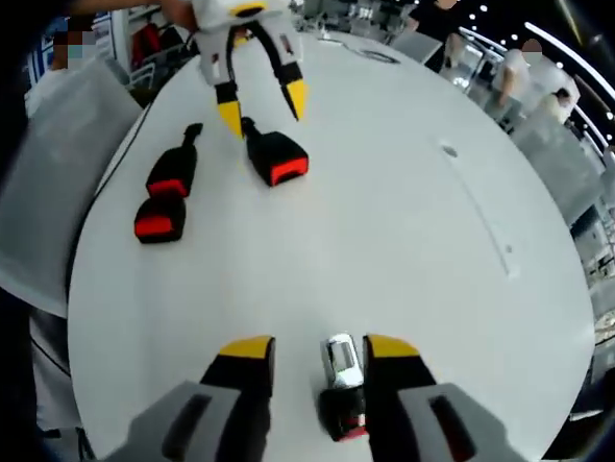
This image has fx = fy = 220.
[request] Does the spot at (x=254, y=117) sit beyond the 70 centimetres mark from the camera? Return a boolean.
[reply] false
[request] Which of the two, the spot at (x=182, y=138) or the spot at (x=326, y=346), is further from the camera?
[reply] spot at (x=182, y=138)
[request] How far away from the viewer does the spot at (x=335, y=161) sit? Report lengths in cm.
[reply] 27.7
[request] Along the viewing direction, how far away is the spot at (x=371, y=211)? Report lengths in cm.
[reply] 24.0
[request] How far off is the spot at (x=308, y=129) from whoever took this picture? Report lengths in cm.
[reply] 30.9
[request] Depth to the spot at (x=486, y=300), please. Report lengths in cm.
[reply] 19.6
